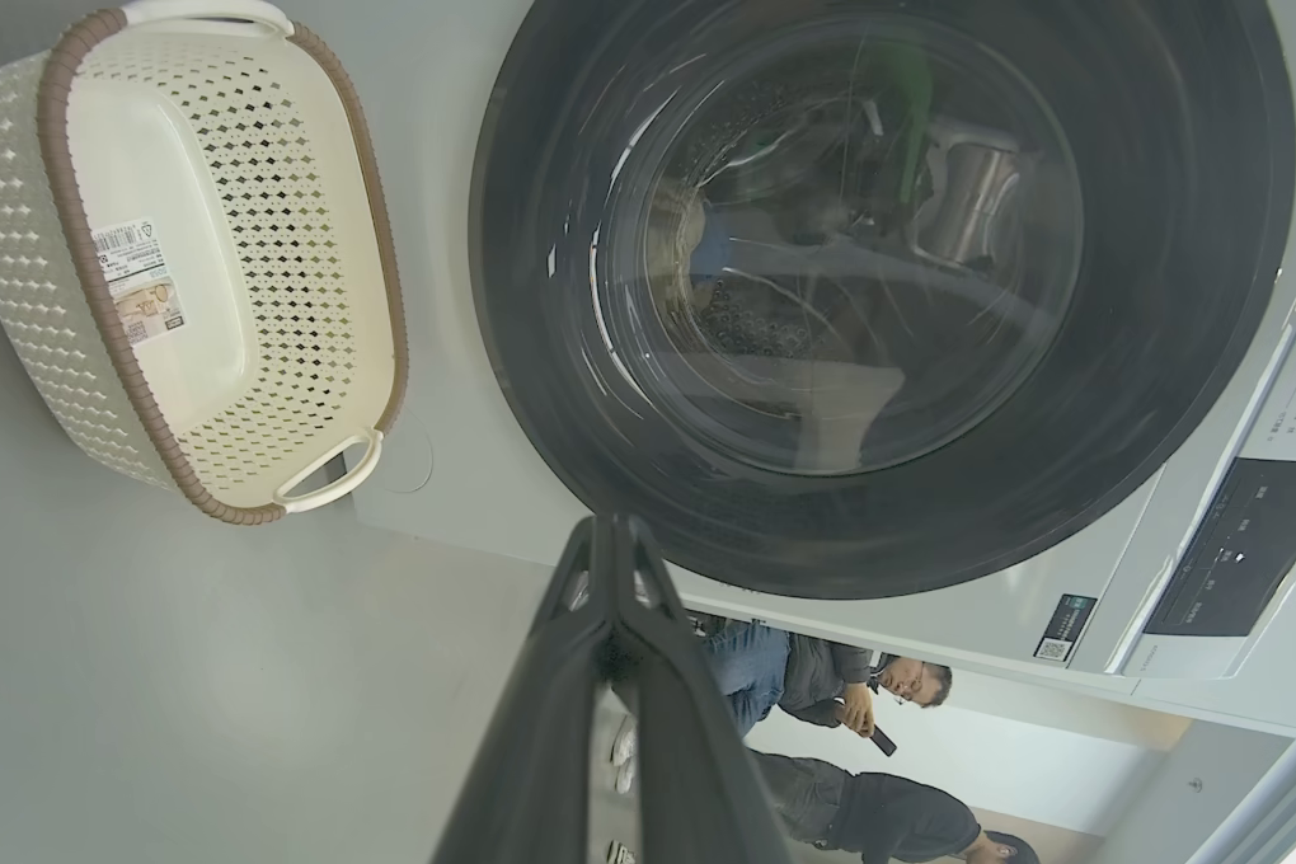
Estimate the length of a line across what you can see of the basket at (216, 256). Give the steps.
Actual size: about 22.9 cm
Edge pixels: (2, 322), (382, 205)
Apparent size = sqrt((382 - 2)^2 + (322 - 205)^2) = 398 px
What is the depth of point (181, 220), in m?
0.448
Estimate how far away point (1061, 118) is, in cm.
34.0
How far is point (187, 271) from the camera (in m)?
0.460
